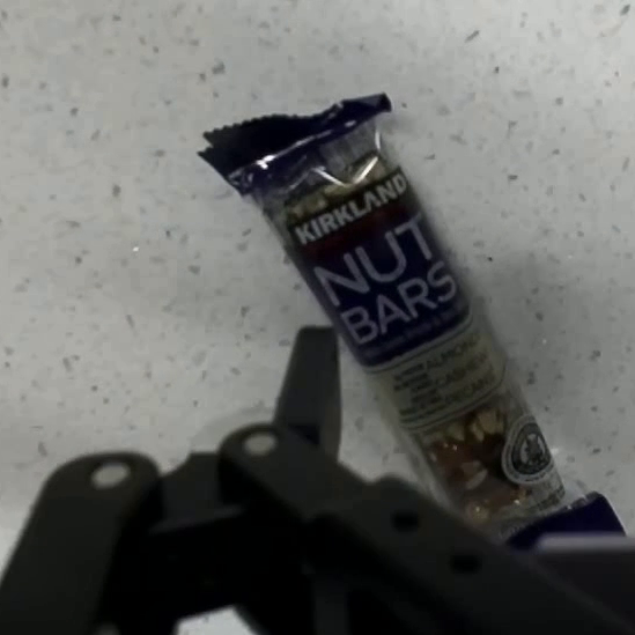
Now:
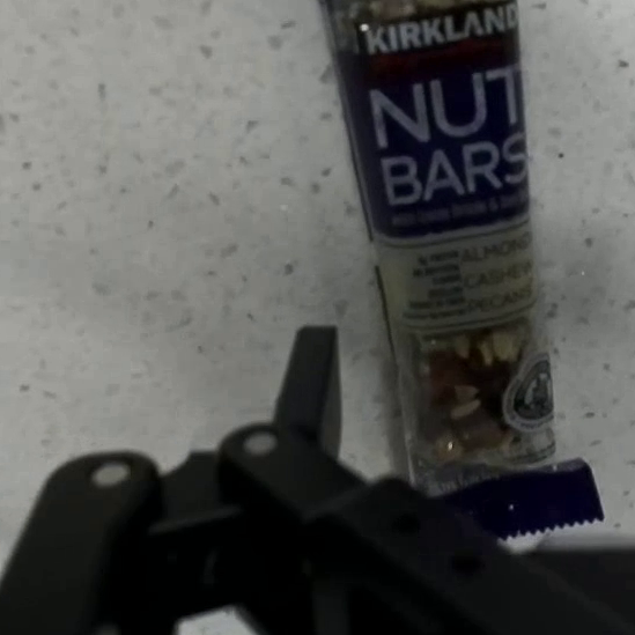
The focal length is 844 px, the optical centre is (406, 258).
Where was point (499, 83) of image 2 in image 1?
[407, 234]
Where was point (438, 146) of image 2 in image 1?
[378, 292]
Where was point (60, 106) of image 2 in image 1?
[105, 340]
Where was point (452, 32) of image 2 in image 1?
[358, 211]
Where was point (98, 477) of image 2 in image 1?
on the gripper
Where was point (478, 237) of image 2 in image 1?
[434, 348]
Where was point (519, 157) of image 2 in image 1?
[445, 280]
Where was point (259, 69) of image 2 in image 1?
[237, 270]
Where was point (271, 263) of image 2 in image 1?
hidden
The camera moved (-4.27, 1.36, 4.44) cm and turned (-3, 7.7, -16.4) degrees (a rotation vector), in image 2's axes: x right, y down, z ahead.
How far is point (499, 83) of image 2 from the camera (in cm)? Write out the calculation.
Same point in image 1: (407, 234)
Lens distortion: small
With the camera's turn undone = (407, 234) rotated by (3, -7.7, 16.4) degrees = (307, 175)
Shift in x = 307 - 499 = -192 px
Pixels from centre = 307 - 406 = -99 px
Depth = (focal length * move right - pixels from centre * move ahead) / shift = (844 * (-4.27) - (-99) * 4.44) / (-192) = (-3603.88 - (-439.56)) / (-192) = -3164.32 / (-192) = 16.5 cm
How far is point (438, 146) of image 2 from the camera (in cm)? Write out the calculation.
Same point in image 1: (378, 292)
Lens distortion: small
With the camera's turn undone = (378, 292) rotated by (3, -7.7, 16.4) degrees = (263, 223)
Shift in x = 263 - 438 = -175 px
Pixels from centre = 263 - 406 = -143 px
Depth = (focal length * move right - pixels from centre * move ahead) / shift = (844 * (-4.27) - (-143) * 4.44) / (-175) = (-3603.88 - (-634.92)) / (-175) = -2968.96 / (-175) = 17.0 cm
